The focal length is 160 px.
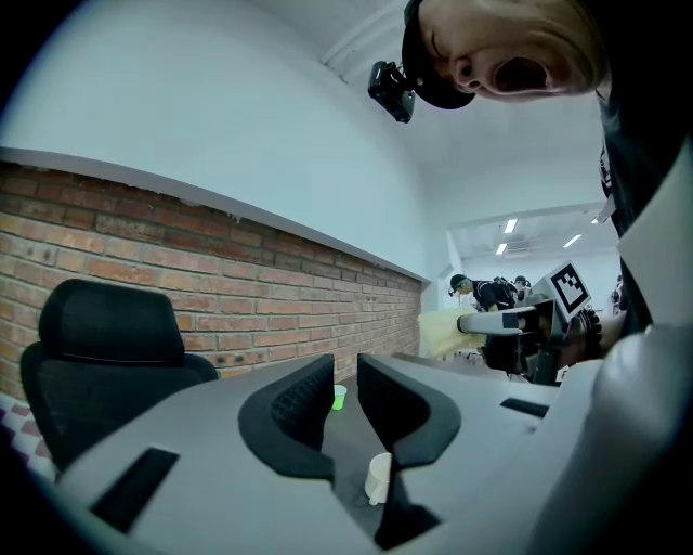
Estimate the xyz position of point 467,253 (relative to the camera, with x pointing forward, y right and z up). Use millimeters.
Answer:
(4231, 3450, 668)

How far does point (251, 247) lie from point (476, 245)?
5.359m

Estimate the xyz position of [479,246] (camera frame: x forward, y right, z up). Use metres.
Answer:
(4.026, 3.747, 0.848)

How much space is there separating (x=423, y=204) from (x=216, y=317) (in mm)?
2507

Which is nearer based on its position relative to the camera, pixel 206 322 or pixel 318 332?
pixel 206 322

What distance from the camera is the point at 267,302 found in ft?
1.930

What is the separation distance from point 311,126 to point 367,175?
18.28 inches

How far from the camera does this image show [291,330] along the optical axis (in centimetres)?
65.4

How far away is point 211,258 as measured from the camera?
445 mm

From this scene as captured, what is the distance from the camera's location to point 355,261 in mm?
1037

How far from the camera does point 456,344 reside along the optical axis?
0.184 meters

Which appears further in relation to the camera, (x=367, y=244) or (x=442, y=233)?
(x=442, y=233)

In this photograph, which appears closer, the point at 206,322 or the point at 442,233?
the point at 206,322

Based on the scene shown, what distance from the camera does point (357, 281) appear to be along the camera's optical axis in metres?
1.038

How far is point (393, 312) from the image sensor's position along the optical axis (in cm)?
139.9

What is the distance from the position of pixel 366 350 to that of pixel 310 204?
94.8 cm

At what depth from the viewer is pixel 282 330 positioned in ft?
2.033

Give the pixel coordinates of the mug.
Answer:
[378,478]
